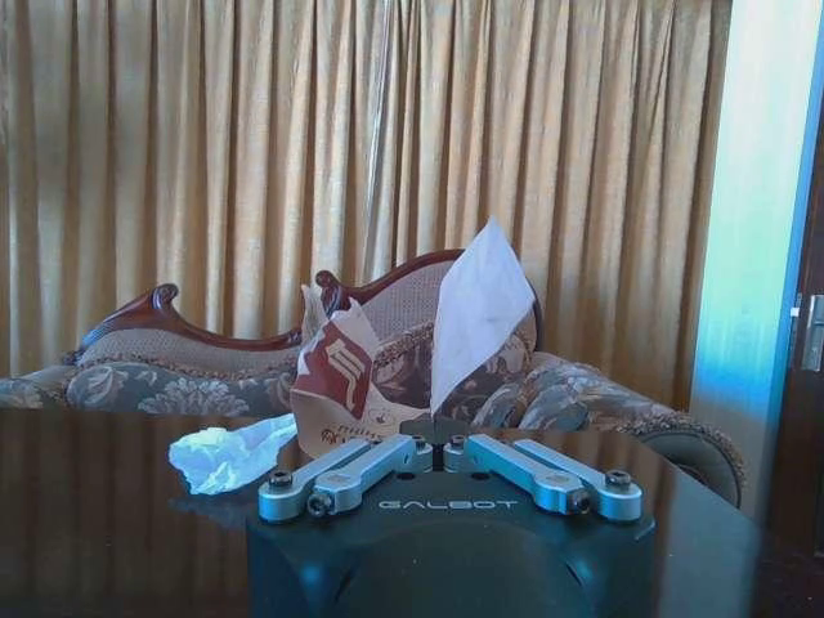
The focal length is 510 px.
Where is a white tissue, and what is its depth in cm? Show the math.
Pixel: (219, 460)
Edge pixels: (174, 467), (278, 449)
Apparent span = √((278 - 174)² + (467 - 449)²) = 106 px
True span ≈ 9.2 cm
Depth = focal length × true span / apparent span = 510 × 9.2 / 106 = 44.3 cm
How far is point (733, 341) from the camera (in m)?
1.86
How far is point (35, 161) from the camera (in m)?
2.18
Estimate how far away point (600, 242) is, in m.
2.45
